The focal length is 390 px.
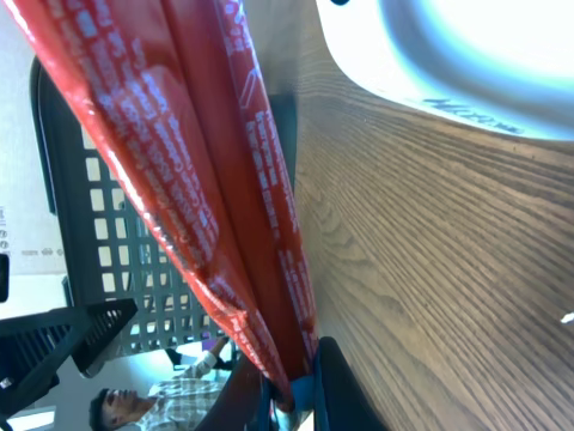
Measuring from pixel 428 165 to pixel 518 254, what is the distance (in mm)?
62

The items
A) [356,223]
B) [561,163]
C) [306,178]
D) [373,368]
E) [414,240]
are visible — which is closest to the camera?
[561,163]

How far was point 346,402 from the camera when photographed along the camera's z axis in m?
0.062

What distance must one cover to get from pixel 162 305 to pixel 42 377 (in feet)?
0.710

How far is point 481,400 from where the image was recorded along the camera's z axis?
0.133 metres

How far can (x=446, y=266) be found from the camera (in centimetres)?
15.4

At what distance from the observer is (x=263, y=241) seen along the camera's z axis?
73 millimetres

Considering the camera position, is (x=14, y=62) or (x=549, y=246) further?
(x=14, y=62)

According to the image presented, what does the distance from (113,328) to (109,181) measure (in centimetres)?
16.9

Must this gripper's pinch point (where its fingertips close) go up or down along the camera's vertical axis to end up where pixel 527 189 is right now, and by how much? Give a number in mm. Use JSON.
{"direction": "up", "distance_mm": 42}

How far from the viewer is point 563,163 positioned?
0.100m

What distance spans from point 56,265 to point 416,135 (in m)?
1.021

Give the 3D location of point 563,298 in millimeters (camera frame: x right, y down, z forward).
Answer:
(74, 22, 101)

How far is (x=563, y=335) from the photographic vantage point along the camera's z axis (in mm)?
101

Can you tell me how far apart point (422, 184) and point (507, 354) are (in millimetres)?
78

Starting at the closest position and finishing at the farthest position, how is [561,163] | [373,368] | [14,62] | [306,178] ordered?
[561,163]
[373,368]
[306,178]
[14,62]

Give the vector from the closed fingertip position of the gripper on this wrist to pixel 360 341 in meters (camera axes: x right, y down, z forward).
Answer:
(0.045, 0.047, 0.153)

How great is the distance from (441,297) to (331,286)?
6.23 inches

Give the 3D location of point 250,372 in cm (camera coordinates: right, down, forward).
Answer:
(-0.7, 2.9, 7.3)

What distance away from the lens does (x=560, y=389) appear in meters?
0.101

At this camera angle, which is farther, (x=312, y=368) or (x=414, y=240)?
(x=414, y=240)

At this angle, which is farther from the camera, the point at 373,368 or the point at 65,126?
the point at 65,126

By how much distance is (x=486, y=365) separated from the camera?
131 mm

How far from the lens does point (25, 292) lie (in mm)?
961

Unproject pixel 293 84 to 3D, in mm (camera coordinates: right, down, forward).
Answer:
(8, -157, 464)

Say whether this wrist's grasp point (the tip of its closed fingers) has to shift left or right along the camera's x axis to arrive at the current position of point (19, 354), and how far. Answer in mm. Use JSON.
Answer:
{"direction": "left", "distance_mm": 195}

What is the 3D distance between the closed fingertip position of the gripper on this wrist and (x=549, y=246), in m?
0.076
